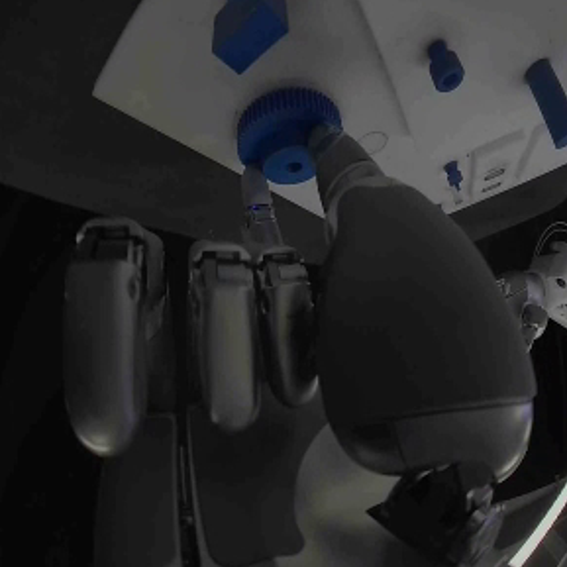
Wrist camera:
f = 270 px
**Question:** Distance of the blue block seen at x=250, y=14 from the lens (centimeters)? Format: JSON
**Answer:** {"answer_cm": 5.5}

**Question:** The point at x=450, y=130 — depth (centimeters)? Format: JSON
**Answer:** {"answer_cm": 12.8}

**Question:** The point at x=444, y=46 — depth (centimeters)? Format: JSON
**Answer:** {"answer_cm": 7.3}

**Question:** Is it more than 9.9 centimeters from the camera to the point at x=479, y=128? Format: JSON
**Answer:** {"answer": true}

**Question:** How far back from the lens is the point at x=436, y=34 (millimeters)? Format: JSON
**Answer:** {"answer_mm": 71}

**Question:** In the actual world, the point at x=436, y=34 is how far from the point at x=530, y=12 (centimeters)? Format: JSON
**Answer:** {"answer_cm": 4.8}

